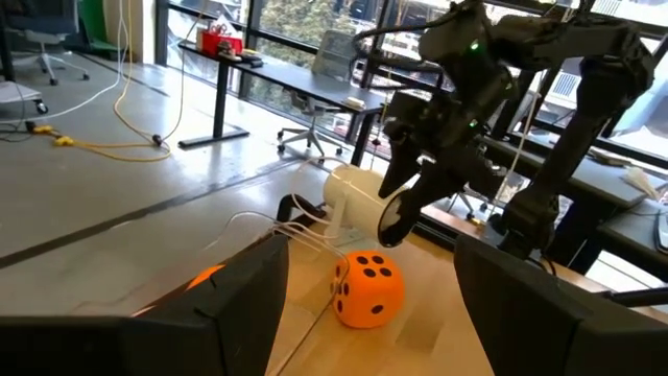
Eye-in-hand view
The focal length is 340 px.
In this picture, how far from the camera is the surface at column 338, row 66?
Approximately 3.20 m.

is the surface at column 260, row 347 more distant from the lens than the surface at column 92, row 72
No.

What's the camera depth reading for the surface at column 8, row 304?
Approximately 1.23 m.

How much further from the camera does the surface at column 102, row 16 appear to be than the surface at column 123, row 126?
Approximately 1.27 m.

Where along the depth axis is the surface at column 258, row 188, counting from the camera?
Approximately 2.45 m.

